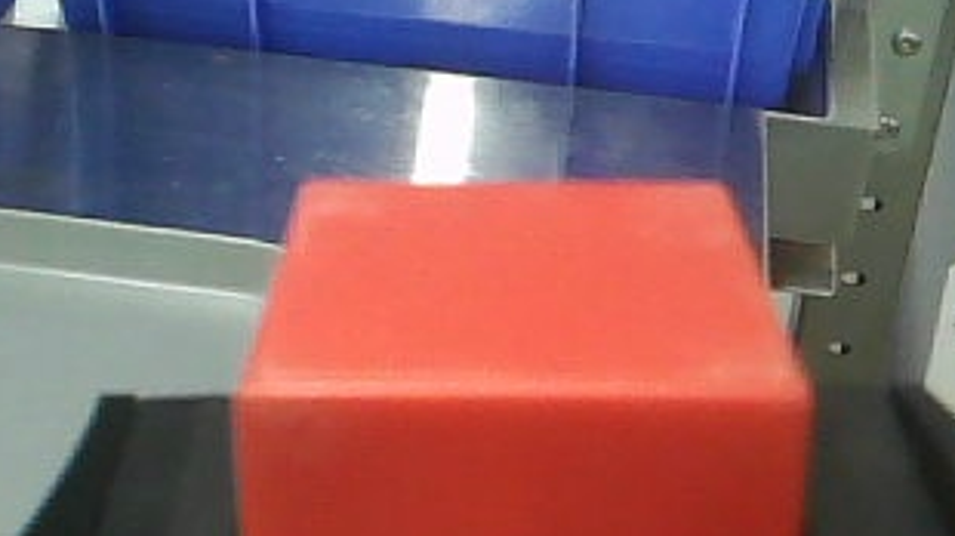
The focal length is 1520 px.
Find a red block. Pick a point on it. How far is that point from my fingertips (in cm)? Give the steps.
Where the fingertips would meet: at (509, 462), depth ≈ 12.0 cm
Red block: at (525, 457), depth ≈ 8.6 cm
Forward = object depth - fingertip depth = 8.6 - 12.0 = -3.4 cm
Right of the fingertips ≈ 0.1 cm
Down from the fingertips ≈ -0.9 cm
Total distance = √(forward² + right² + down²) = √((-3.4)² + 0.1² + (-0.9)²) = 3.5 cm
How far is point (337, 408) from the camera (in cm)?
8.4
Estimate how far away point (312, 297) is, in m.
0.094
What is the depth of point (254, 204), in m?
0.543
